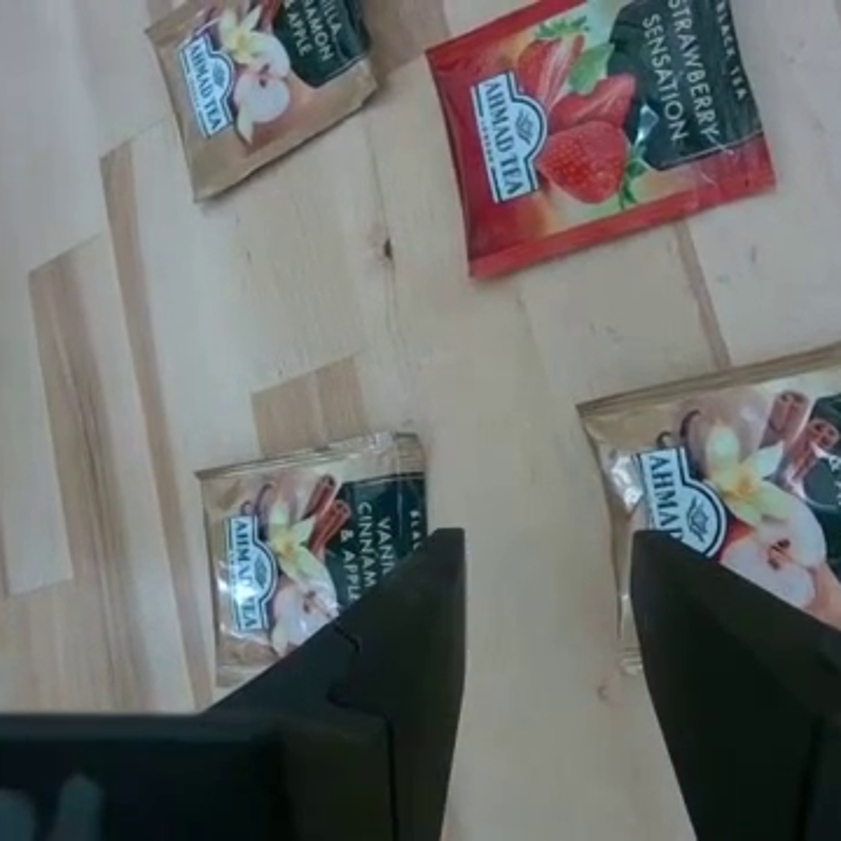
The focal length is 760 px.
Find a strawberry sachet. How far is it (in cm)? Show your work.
Location: (601, 115)
Edge pixels: (455, 155), (746, 78)
Size in pixels = √((746 − 455)² + (155 − 78)²) = 301 px
Real size ≈ 7.2 cm
Depth = focal length × real size ÷ size in pixels = 760 × 7.2 ÷ 301 = 18.2 cm
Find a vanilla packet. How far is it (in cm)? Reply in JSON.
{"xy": [265, 59], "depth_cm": 22.7}
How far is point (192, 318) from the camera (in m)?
0.238
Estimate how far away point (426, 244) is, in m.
0.205
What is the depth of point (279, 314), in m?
0.224
